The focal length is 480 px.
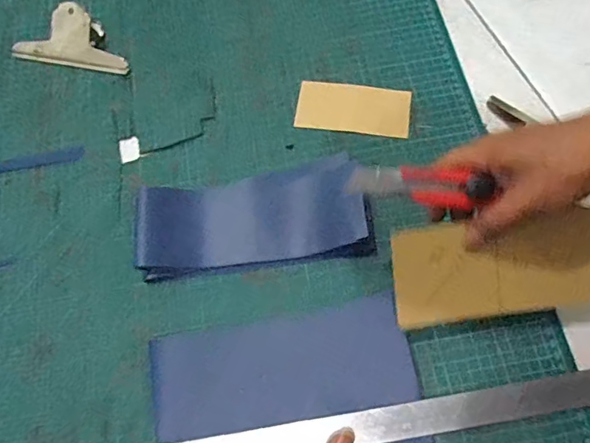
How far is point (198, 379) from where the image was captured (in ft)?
1.374

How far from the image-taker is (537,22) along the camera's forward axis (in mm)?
568

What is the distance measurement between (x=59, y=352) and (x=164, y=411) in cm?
11.4

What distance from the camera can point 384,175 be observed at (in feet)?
1.200

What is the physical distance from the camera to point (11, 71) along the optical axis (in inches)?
22.09

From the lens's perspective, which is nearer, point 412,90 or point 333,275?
point 333,275

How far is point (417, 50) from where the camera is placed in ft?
1.786

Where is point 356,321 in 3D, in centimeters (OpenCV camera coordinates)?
(5.5, 9.0, 43.5)

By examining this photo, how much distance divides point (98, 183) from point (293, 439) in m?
0.316

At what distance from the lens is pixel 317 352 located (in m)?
0.428

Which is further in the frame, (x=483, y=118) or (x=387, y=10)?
(x=387, y=10)

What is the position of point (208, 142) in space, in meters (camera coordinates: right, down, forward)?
(-0.092, -0.084, 0.514)

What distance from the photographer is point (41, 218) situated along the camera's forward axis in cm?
49.5

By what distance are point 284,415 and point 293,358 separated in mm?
47

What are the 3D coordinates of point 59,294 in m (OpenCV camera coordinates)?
(-0.223, 0.070, 0.460)

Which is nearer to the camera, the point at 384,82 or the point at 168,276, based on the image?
the point at 168,276

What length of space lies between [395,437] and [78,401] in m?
0.273

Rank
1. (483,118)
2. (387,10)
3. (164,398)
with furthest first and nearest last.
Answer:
(387,10) > (483,118) > (164,398)

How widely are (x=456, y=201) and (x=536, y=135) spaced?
0.230ft

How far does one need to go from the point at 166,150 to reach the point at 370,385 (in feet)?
1.025

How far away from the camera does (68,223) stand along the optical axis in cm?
49.1

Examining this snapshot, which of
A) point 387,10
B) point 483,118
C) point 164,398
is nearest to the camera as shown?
point 164,398

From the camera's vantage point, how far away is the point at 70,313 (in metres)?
0.452
